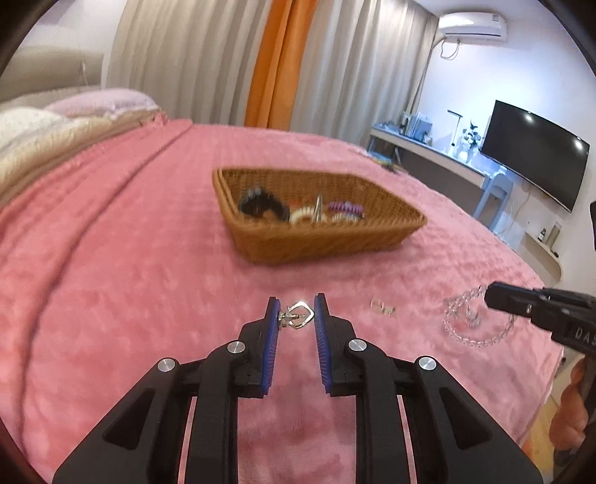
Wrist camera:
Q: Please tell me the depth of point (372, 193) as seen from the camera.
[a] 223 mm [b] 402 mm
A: b
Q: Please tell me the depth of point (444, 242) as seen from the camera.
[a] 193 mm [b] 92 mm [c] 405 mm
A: c
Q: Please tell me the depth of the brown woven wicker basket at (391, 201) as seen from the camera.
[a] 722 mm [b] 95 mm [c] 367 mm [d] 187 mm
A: c
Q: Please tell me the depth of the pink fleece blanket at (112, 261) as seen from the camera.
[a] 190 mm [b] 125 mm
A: a
